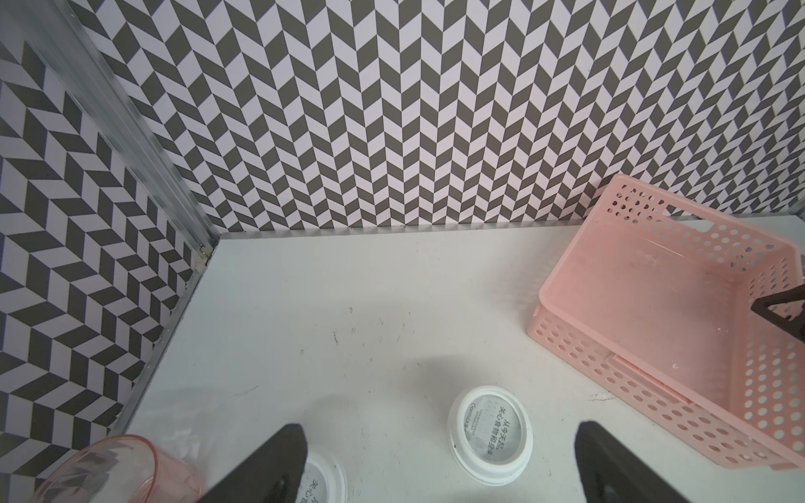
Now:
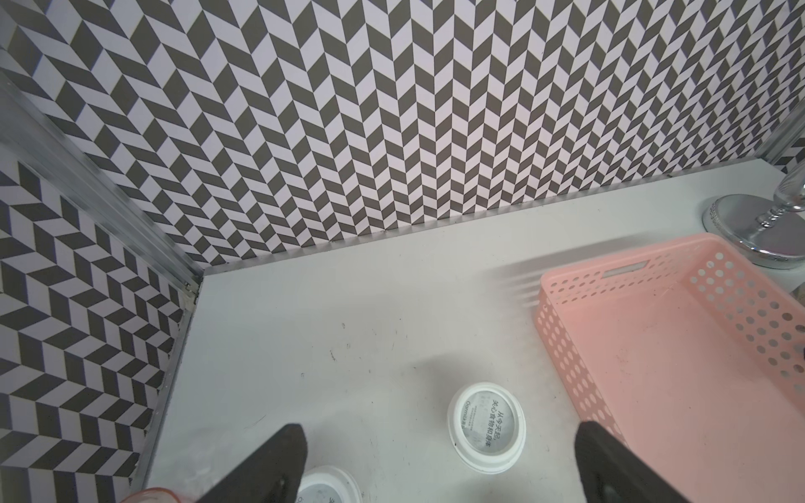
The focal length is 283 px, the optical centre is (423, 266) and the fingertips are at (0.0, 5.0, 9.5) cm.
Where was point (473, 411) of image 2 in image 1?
[478, 414]
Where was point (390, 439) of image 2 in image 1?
[384, 432]
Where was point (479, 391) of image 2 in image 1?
[486, 395]
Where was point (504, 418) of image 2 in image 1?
[509, 428]
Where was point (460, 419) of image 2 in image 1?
[463, 421]
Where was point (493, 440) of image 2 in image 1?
[495, 449]
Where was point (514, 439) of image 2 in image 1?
[520, 451]
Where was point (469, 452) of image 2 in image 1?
[470, 457]
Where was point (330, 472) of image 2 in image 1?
[318, 452]
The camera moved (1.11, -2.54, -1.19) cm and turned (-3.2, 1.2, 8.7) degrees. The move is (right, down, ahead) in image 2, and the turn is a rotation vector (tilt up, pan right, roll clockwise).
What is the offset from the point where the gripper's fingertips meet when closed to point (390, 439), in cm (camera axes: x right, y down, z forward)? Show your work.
Same point in image 1: (384, 432)
Lens distortion: small, but non-square pixels can throw off triangulation
Depth: about 31.4 cm
Right of the camera: about -3.8 cm
Down from the camera: about 17.9 cm
Offset = (right, down, depth) - fingertips = (-3.8, 17.9, 31.4) - (0.0, 5.0, 9.5) = (-3.8, 12.9, 21.9) cm
If I closed now, would that point be between the fingertips? no
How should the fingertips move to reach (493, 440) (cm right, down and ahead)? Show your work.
Same point in image 1: (495, 449)
Lens distortion: small, but non-square pixels can throw off triangulation
Depth: about 25.6 cm
Right of the camera: about 6.2 cm
Down from the camera: about 14.7 cm
Offset = (right, down, depth) - fingertips = (6.2, 14.7, 25.6) - (0.0, 5.0, 9.5) = (6.2, 9.7, 16.1) cm
If I closed now, would that point be between the fingertips? no
